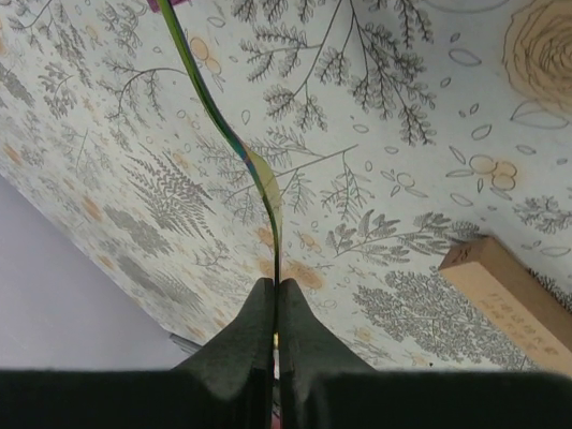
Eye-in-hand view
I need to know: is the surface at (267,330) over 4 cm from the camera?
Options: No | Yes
Yes
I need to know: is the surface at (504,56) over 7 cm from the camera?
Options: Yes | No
Yes
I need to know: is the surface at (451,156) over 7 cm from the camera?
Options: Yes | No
Yes
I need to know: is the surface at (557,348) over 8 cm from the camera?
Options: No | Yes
Yes
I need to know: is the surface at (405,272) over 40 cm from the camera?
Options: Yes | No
No
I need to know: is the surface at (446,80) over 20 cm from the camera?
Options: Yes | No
No
